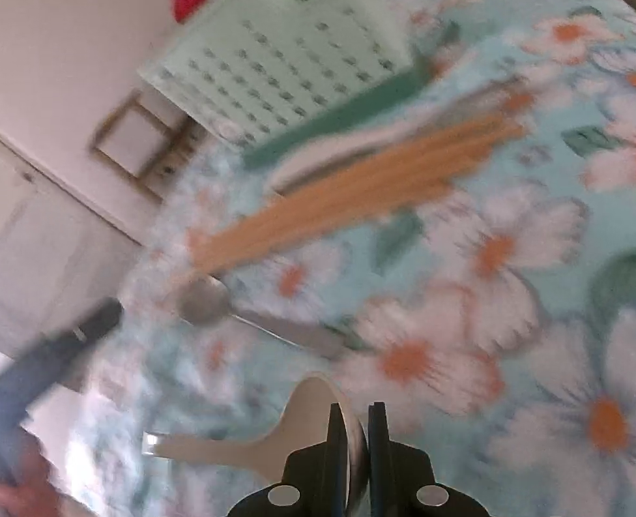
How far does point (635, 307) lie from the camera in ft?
0.299

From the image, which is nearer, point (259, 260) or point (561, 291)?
point (561, 291)

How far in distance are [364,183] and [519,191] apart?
9.0cm

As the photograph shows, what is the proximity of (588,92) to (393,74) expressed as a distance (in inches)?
5.43

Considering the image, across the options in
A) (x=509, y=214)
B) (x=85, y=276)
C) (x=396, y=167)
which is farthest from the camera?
(x=85, y=276)

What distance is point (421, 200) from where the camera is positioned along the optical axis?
18.4 cm

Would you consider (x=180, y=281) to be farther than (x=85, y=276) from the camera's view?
No

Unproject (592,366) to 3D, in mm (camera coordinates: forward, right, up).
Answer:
(92, 78, -29)

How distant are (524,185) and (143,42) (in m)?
2.315

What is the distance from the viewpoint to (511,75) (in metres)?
0.198

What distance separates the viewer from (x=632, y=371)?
82mm

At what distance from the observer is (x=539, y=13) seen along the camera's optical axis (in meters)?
0.212

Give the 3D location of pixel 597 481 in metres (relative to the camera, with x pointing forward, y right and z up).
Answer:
(0.072, 0.071, -0.055)

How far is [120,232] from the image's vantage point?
1.903m

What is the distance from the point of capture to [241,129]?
1.038 feet

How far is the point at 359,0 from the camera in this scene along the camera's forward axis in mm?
215

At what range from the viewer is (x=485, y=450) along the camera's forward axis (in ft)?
0.326

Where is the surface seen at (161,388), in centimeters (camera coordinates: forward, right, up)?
(24.3, -10.7, -8.3)

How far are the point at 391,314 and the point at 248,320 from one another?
95 millimetres

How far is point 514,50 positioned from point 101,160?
73.90 inches

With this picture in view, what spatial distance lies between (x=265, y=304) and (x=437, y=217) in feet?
0.339

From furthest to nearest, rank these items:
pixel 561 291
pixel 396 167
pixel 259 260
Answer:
pixel 259 260
pixel 396 167
pixel 561 291

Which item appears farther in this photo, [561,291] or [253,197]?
[253,197]
